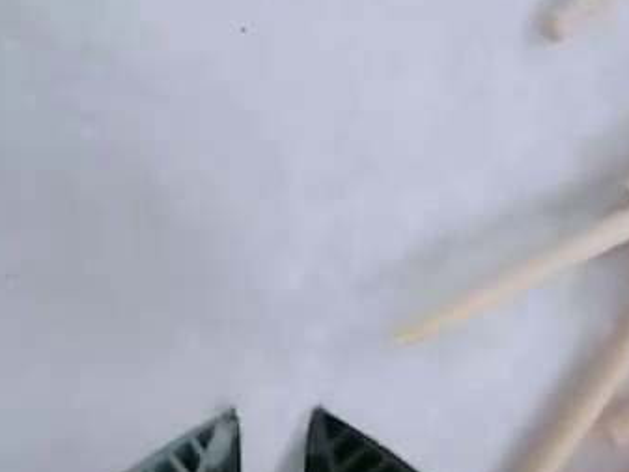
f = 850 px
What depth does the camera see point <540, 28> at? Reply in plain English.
Roughly 0.172 meters.
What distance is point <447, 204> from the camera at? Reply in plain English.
It's about 0.172 meters away.
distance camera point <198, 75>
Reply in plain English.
Somewhere near 0.171 meters.
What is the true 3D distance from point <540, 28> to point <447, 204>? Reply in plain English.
Looks like 0.039 meters.
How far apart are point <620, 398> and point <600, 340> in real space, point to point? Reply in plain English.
My estimate is 0.012 meters.
